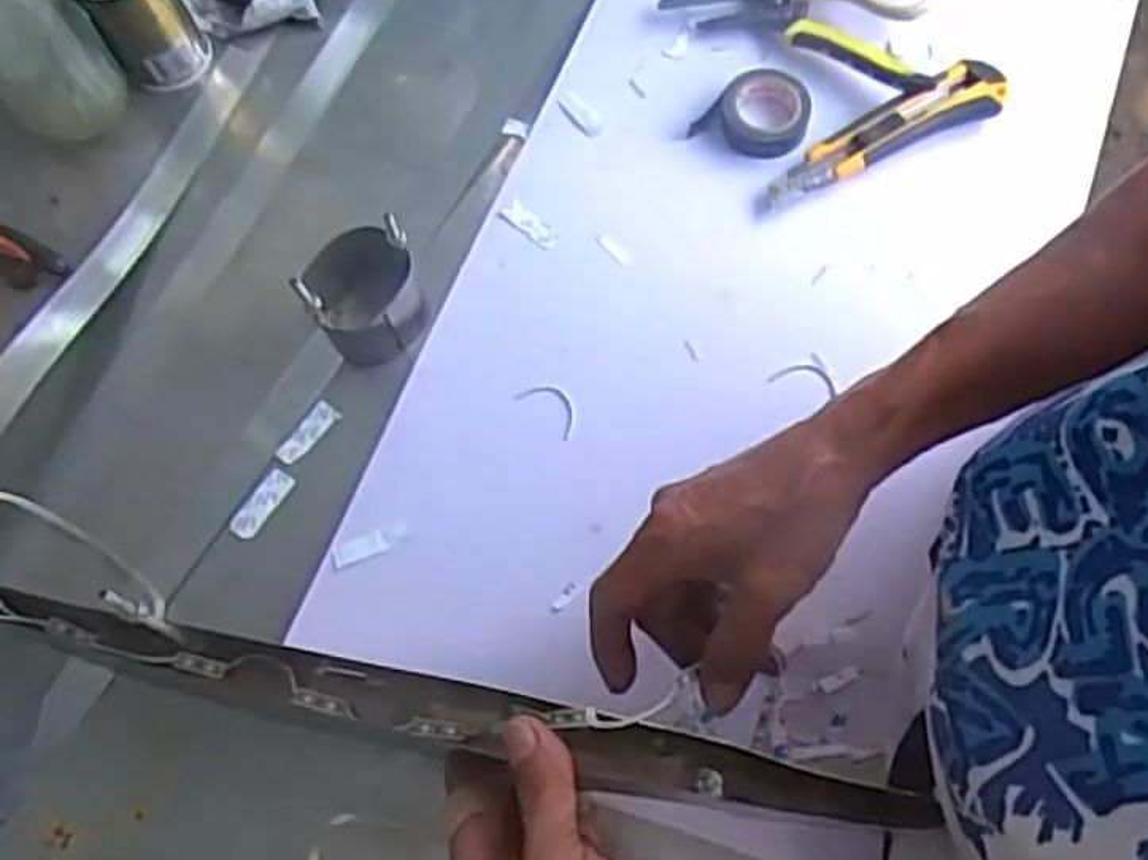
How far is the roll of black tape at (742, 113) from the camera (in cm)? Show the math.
Opposite edges: (691, 123), (809, 123)
Actual size: about 7.5 cm
Apparent size = 809 - 691 = 118 px
Focal length: about 1000 px
Depth = focal length * actual size / apparent size = 1000 * 7.5 / 118 = 63.6 cm
